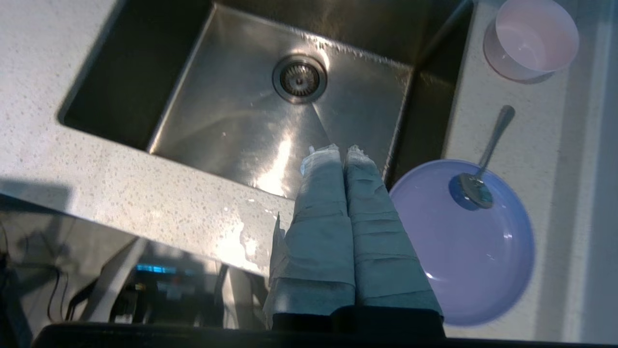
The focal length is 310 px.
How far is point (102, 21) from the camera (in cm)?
42.9
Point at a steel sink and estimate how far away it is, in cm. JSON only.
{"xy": [232, 121], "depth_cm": 64.5}
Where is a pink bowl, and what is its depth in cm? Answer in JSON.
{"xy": [530, 38], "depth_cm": 45.7}
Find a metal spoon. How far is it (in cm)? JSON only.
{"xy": [476, 190], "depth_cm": 38.5}
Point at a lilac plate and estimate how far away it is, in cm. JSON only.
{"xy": [463, 242], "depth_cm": 39.1}
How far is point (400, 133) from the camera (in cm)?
65.6
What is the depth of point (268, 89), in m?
0.668
